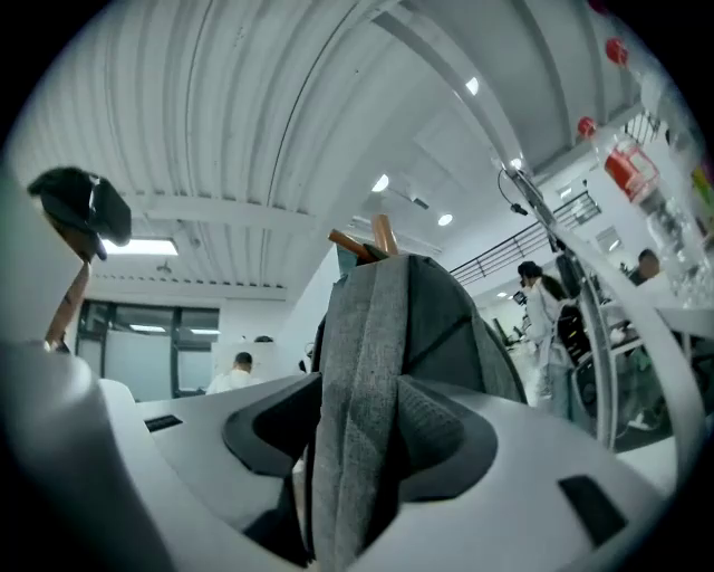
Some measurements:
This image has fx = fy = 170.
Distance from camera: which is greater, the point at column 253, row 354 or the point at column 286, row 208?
the point at column 253, row 354
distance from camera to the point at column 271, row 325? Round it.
2.9 metres
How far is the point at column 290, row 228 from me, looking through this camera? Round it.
1.7 metres
